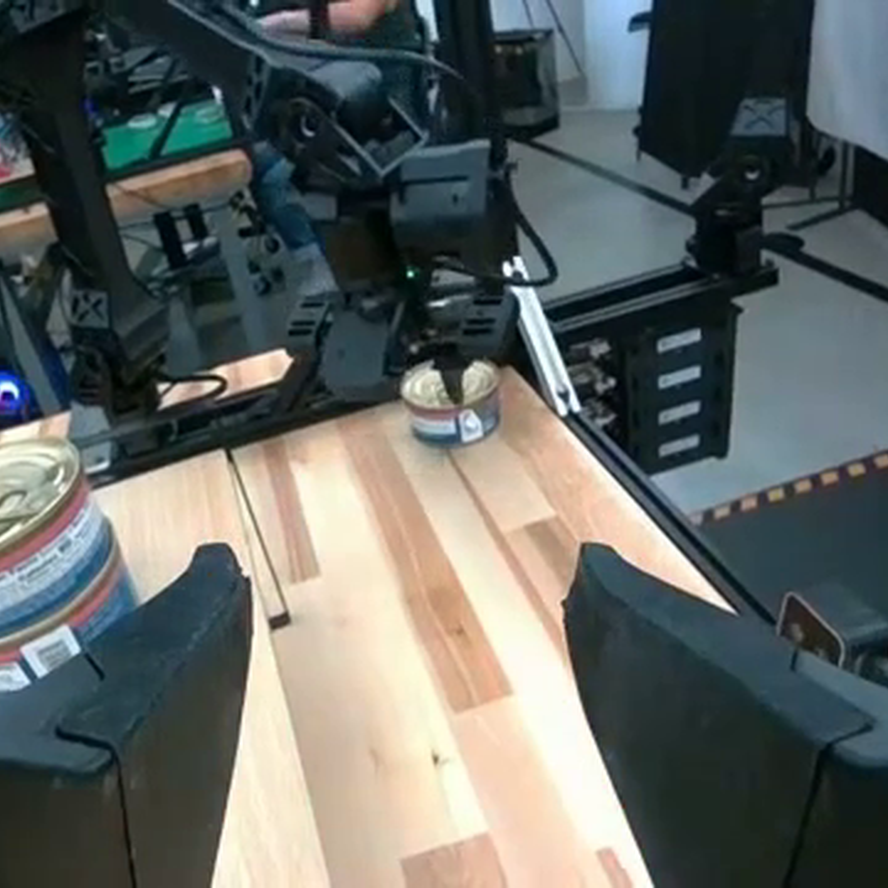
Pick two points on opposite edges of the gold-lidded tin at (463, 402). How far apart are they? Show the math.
Real span ≈ 7.9 cm
Edges: (408, 406), (500, 401)
Span in pixels = √((500 - 408)² + (406 - 401)²) = 92 px
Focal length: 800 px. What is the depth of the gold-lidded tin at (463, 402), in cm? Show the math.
Distance = focal length · real span / span in pixels = 800 · 7.9 / 92 = 68.7 cm
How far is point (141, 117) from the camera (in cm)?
191.0
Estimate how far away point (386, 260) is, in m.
0.537
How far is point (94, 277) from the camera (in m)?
0.662
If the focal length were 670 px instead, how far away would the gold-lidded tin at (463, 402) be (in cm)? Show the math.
Distance = focal length · real span / span in pixels = 670 · 7.9 / 92 = 57.5 cm
